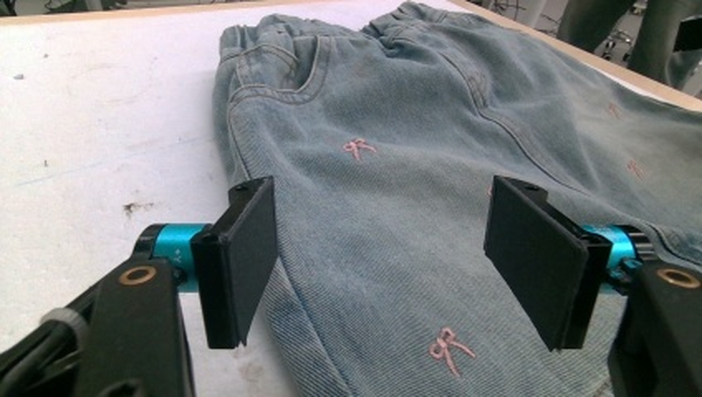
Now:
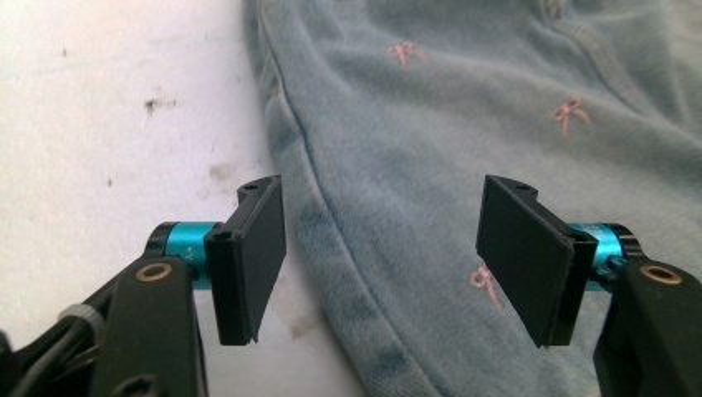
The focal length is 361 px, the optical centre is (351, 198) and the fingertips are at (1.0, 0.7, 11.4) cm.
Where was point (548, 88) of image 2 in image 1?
[482, 169]
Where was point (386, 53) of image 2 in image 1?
[342, 149]
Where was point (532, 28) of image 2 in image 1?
[465, 117]
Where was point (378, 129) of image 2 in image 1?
[339, 219]
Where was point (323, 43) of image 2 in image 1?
[286, 145]
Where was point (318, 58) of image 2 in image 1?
[283, 159]
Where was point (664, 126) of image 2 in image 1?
[580, 194]
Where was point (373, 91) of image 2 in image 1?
[332, 184]
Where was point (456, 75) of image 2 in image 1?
[403, 164]
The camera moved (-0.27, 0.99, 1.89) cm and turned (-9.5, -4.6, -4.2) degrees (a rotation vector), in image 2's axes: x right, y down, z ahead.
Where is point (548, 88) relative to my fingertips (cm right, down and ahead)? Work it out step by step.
In image 1: (482, 169)
Lens distortion: small
With the camera's turn undone = (482, 169) rotated by (9.5, 4.6, 4.2) degrees = (524, 117)
Parallax in y = 117 − 88 = 29 px
Pixels from centre = 117 − 198 = -81 px
Depth = (focal length × move down − pixels from centre × move ahead) ÷ parallax = (361 × 0.99 − (-81) × 1.89) ÷ 29 = (357.39 − (-153.09)) ÷ 29 = 510.48 ÷ 29 = 17.6 cm
Right of the camera = (x − centre x) × depth ÷ focal length = (548 − 351) × 17.6 ÷ 361 = 9.6 cm
Down from the camera = (y − centre y) × depth ÷ focal length = (88 − 198) × 17.6 ÷ 361 = -5.4 cm
From the fingertips = (right, down, depth) − fingertips = (9.6, -5.4, 17.6) − (1.0, 0.7, 11.4) = (8.6, -6.1, 6.2) cm
Between the fingers? no
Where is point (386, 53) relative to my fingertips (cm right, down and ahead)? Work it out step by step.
In image 1: (342, 149)
Lens distortion: small
With the camera's turn undone = (342, 149) rotated by (9.5, 4.6, 4.2) degrees = (377, 86)
Parallax in y = 86 − 53 = 33 px
Pixels from centre = 86 − 198 = -112 px
Depth = (focal length × move down − pixels from centre × move ahead) ÷ parallax = (361 × 0.99 − (-112) × 1.89) ÷ 33 = (357.39 − (-211.68)) ÷ 33 = 569.07 ÷ 33 = 17.2 cm
Right of the camera = (x − centre x) × depth ÷ focal length = (386 − 351) × 17.2 ÷ 361 = 1.7 cm
Down from the camera = (y − centre y) × depth ÷ focal length = (53 − 198) × 17.2 ÷ 361 = -6.9 cm
From the fingertips = (right, down, depth) − fingertips = (1.7, -6.9, 17.2) − (1.0, 0.7, 11.4) = (0.7, -7.6, 5.8) cm
Between the fingers? no
